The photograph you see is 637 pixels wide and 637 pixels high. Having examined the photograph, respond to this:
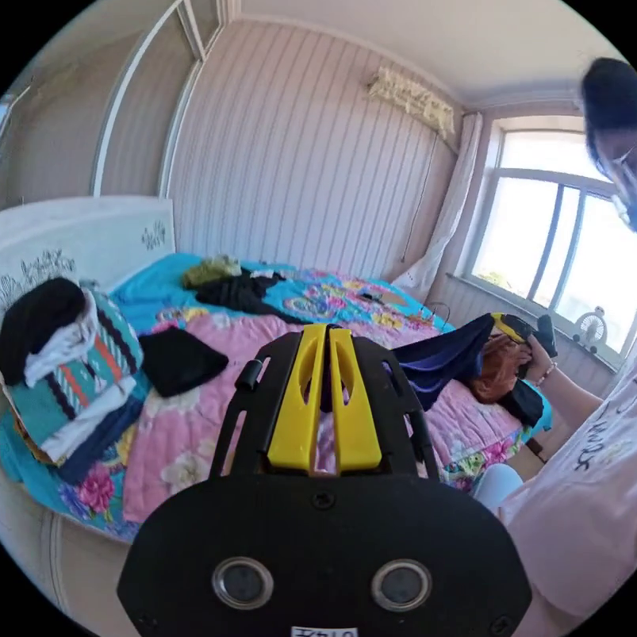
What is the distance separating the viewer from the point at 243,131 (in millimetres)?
1581

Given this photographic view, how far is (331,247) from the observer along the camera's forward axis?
7.694ft

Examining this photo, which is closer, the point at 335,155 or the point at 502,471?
the point at 502,471

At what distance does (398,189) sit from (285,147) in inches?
50.74

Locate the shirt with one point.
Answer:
(445,356)

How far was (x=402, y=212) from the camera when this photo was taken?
231.6 cm

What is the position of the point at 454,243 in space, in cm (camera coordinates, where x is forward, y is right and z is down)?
(227.0, 161.2, -90.3)

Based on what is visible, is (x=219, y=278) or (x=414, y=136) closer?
(x=219, y=278)

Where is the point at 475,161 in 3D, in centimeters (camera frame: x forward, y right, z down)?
(183.2, 181.6, -188.3)

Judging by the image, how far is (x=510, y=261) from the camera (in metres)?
1.78

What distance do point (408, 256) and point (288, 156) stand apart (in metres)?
1.79

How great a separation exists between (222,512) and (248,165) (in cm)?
235.3

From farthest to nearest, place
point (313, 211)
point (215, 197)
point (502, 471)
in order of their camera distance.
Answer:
point (313, 211) > point (215, 197) > point (502, 471)

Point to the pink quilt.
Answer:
(210, 420)

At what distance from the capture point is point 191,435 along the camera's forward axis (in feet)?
1.50

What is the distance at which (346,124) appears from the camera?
1727 mm

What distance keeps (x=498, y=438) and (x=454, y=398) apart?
263 mm

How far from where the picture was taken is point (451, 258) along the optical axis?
2329mm

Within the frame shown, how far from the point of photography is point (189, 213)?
1818mm
